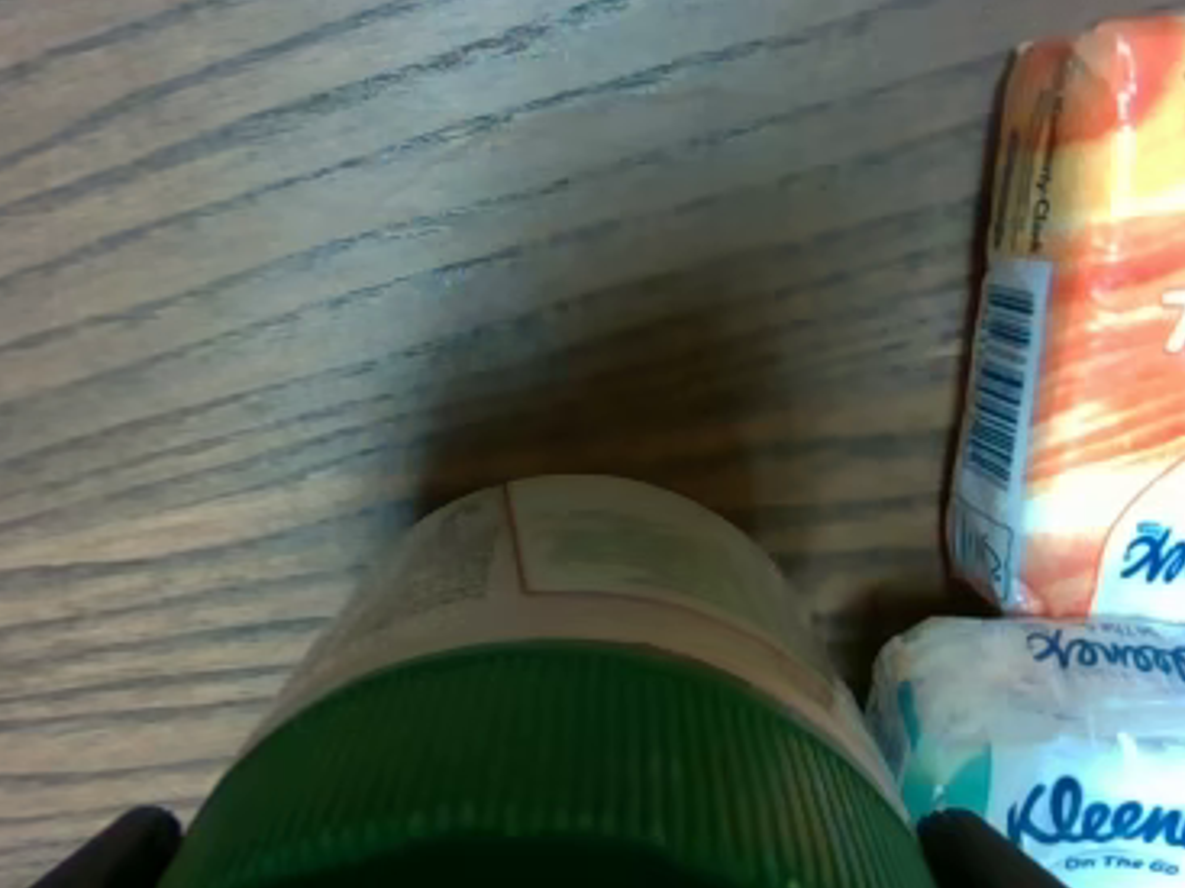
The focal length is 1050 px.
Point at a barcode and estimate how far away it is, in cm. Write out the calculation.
Position in the image: (1002, 379)
Opposite edges: (992, 481), (1012, 288)
Span in pixels = √((1012 - 992)² + (481 - 288)²) = 194 px
Real span ≈ 2.5 cm
Depth = focal length · real span / span in pixels = 1050 · 2.5 / 194 = 13.5 cm
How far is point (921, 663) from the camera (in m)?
0.128
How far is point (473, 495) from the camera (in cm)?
15.4
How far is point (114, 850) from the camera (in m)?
0.082
